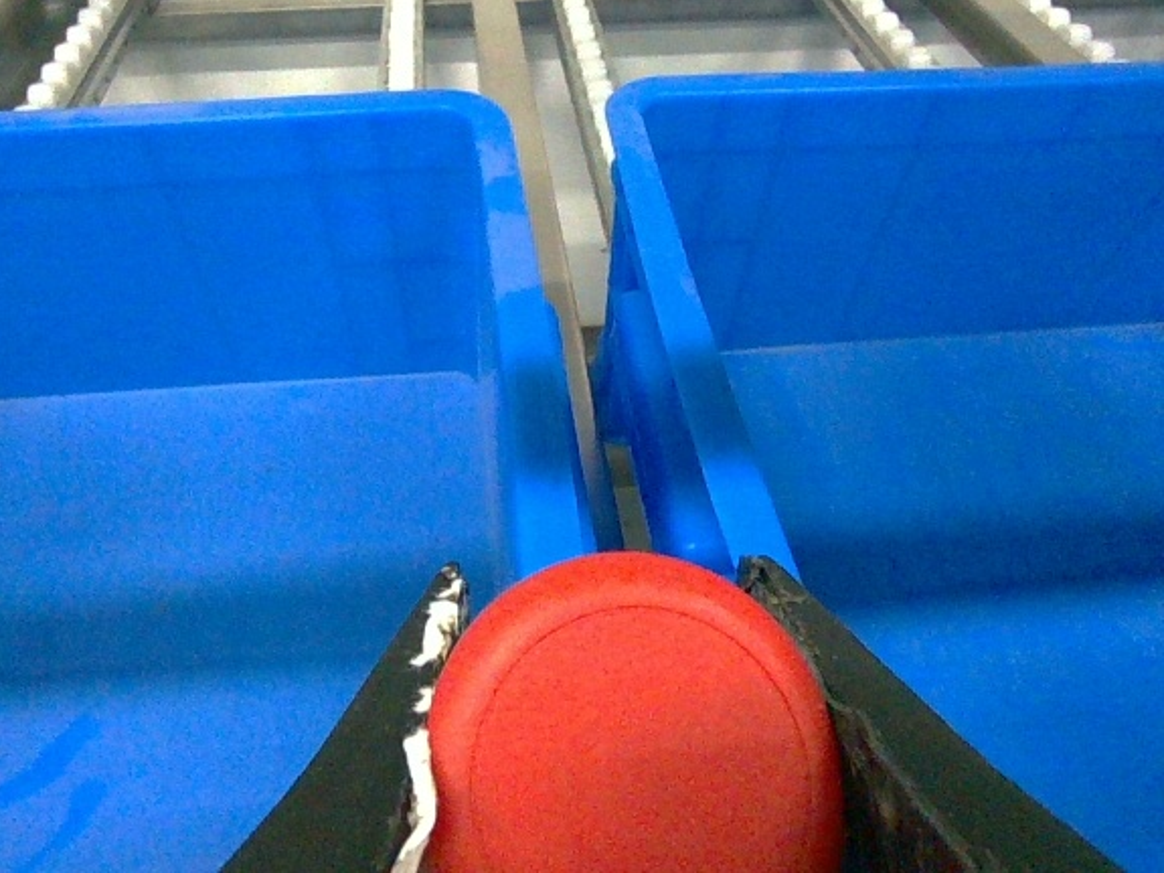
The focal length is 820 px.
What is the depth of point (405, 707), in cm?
6.9
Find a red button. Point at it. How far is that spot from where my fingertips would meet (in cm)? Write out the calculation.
Where the fingertips would meet: at (606, 597), depth ≈ 10.0 cm
Red button: at (628, 728), depth ≈ 6.6 cm
Ahead = object depth − fingertip depth = 6.6 − 10.0 = -3.4 cm
Right of the fingertips ≈ -0.1 cm
Down from the fingertips ≈ 0.3 cm
Straight-line distance = √(ahead² + right² + down²) = √((-3.4)² + (-0.1)² + 0.3²) = 3.4 cm
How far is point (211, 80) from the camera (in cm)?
89.7
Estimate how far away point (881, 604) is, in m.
0.363
